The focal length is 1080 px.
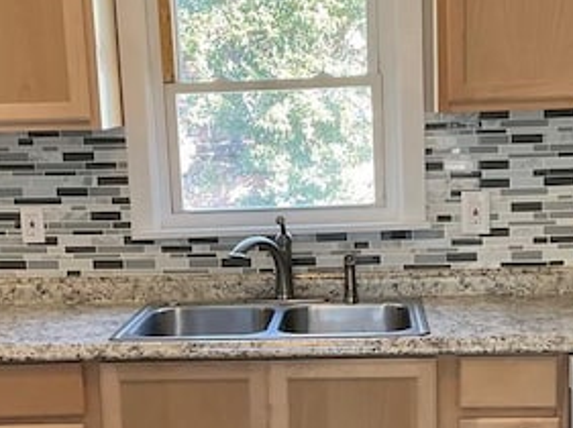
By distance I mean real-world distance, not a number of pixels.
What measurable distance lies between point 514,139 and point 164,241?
1.04m

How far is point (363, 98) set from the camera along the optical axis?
309cm

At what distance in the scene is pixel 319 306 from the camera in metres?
2.97

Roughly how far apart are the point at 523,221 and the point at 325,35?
30.2 inches

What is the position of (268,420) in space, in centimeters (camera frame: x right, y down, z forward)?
(-4, 50, 259)

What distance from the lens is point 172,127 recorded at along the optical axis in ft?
10.3

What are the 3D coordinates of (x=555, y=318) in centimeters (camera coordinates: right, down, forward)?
(68, 26, 270)

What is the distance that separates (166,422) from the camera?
262 cm

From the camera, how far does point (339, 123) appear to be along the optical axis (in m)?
3.11

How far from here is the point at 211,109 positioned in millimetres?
3127

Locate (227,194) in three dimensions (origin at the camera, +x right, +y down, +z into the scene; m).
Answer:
(-0.17, -0.05, 3.15)

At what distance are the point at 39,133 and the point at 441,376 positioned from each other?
1352 mm

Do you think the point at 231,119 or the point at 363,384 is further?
the point at 231,119

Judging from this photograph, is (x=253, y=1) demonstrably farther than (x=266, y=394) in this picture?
Yes

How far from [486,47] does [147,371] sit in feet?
3.82

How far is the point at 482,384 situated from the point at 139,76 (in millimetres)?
1292

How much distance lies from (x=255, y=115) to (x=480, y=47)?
0.71 meters

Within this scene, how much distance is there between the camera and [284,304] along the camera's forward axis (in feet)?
9.82

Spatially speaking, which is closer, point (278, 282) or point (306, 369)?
point (306, 369)

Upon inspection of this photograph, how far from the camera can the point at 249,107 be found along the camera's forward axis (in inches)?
123

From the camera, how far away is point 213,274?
3129 mm
